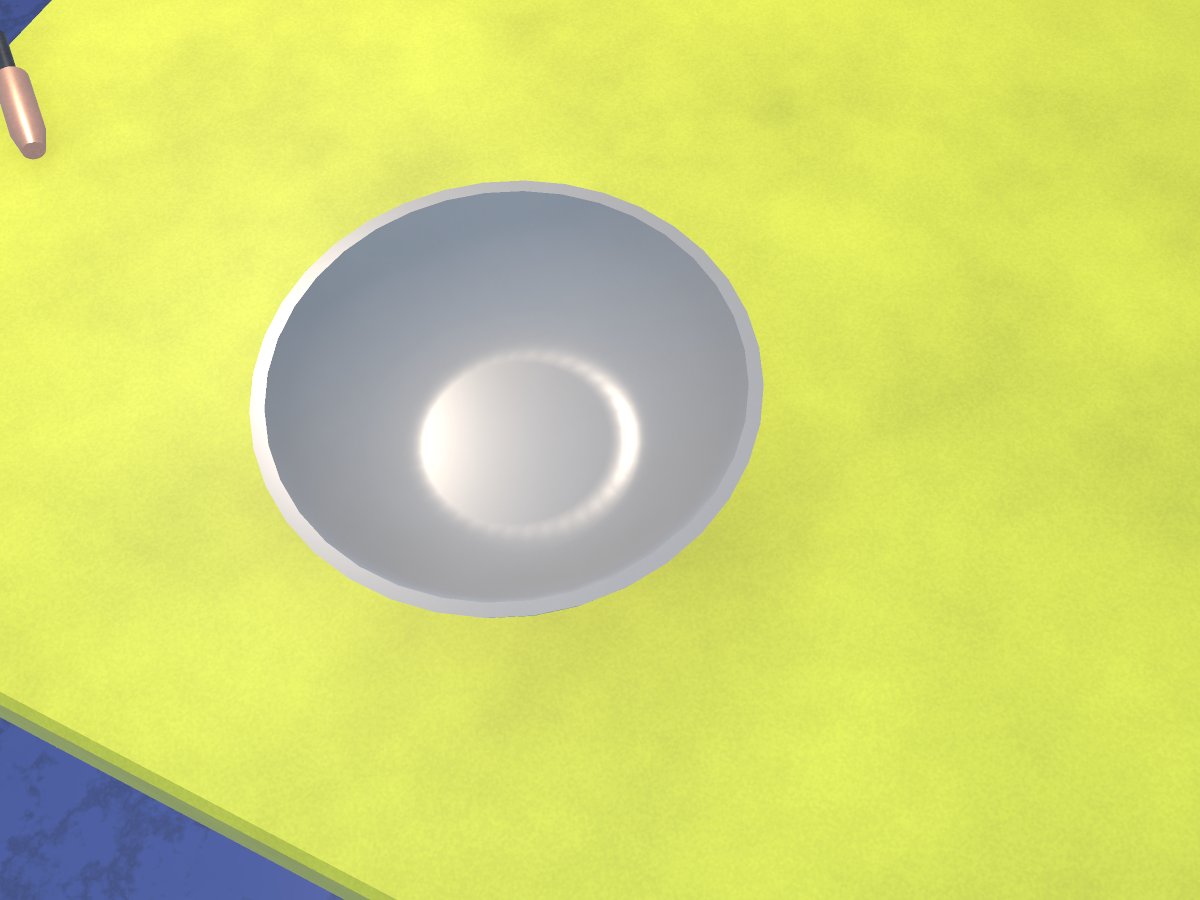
how much deeper in the frame is point column 640, row 249 than point column 677, row 830
Answer in mm. 39 millimetres.
Q: distance between the plug at column 20, row 105 and point column 543, row 633? Answer in mm. 194 millimetres.
Measure point column 855, row 496 to the bowl at column 506, row 399, straight line. Answer in mm. 79 millimetres.
I'm wondering how far point column 981, row 741 is from point column 677, row 830. Answer in mm. 62 millimetres.
What distance separates point column 248, row 466 from point column 640, row 249? Answer in mm. 99 millimetres.
how far away is the plug at column 20, row 105 from the camera in this shot
Answer in mm. 340 millimetres.
I'd like the distance from the camera to point column 981, row 741. Answer in mm. 263 millimetres.
